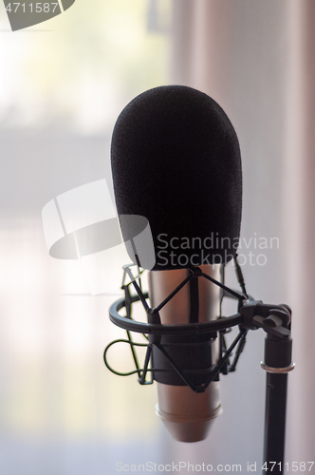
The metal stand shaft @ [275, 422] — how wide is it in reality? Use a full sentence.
The width of the metal stand shaft @ [275, 422] is 0.5 inches.
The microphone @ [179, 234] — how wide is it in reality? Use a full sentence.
The width of the microphone @ [179, 234] is 2.8 inches.
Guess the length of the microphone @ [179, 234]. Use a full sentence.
From one end to the other, the microphone @ [179, 234] is roughly 8.5 inches.
